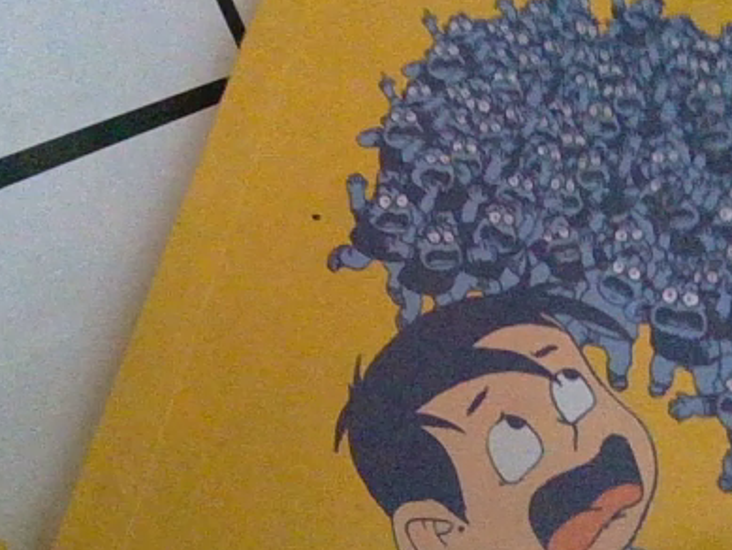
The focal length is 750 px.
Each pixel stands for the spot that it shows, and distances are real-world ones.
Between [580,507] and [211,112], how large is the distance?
0.091 metres

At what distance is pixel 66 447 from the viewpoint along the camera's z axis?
0.357ft

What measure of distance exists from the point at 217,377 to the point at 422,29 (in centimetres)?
7.5

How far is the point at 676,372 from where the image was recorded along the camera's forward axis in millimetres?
109

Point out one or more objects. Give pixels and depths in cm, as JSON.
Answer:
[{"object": "yellow book", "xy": [527, 324], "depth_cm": 11.5}]

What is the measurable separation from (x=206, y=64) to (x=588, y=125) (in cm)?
6.9

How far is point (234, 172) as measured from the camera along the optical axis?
0.418 ft

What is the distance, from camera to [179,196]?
12.9 cm

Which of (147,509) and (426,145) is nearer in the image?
(147,509)

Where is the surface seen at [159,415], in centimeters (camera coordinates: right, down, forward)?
(-3.0, 2.1, 10.9)

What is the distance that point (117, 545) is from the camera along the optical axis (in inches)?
3.98

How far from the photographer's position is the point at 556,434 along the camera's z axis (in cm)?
10.7

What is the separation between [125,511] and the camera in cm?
10.3

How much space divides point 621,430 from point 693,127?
0.053 m

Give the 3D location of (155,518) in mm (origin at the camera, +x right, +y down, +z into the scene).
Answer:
(-30, 34, 103)

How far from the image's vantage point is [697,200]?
0.391 ft

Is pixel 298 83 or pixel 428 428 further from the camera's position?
pixel 298 83
